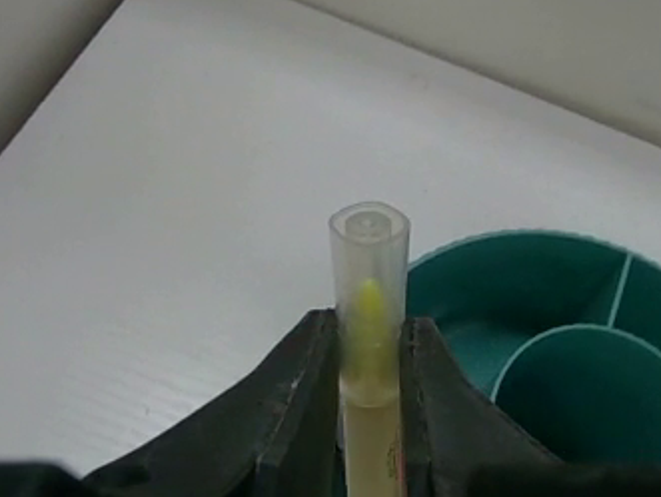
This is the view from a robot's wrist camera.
The spot at pixel (532, 314) is at a depth of 0.294 metres.
The spot at pixel (300, 276) appears at a camera distance of 0.344 metres.
Of the spot at pixel (406, 40) and the spot at pixel (376, 278), the shallower in depth is the spot at pixel (376, 278).
